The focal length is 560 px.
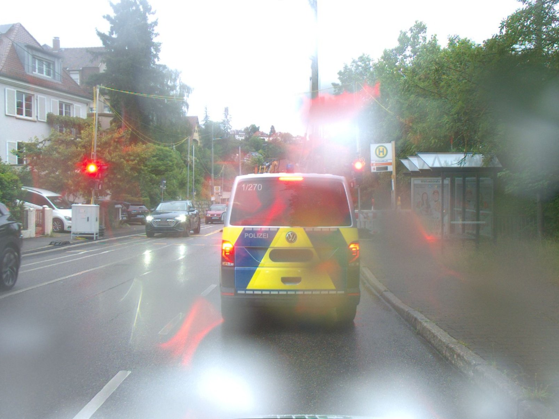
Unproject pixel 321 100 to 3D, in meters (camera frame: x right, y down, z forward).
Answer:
(4.30, -10.70, 57.87)

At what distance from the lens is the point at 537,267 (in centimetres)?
1125

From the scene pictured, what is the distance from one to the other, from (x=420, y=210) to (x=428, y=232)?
0.75 m

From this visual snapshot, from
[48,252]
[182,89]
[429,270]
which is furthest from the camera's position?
[182,89]

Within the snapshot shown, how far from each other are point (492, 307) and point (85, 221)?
18.1 meters

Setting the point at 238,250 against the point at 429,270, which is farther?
the point at 429,270

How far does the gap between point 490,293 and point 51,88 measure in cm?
3446

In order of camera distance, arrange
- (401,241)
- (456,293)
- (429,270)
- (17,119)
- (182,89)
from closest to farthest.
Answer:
(456,293), (429,270), (401,241), (17,119), (182,89)

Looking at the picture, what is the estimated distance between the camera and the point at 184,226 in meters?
26.0

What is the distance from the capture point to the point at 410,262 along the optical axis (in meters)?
14.1

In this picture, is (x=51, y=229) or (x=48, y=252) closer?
(x=48, y=252)

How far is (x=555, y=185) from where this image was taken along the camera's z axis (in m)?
18.2

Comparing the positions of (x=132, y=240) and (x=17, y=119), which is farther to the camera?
(x=17, y=119)

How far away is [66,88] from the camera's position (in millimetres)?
39063

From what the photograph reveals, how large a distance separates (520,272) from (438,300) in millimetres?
3375

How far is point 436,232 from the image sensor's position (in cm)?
1908

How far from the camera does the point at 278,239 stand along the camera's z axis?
22.9 ft

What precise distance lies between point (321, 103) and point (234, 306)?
52388 millimetres

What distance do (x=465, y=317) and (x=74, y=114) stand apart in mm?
37843

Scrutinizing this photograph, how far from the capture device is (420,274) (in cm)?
1192

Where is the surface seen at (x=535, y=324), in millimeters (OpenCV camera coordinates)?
(3049, 1310, 6727)

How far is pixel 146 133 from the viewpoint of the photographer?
1889 inches

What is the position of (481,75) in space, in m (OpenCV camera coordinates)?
(4.60, -2.91, 12.85)
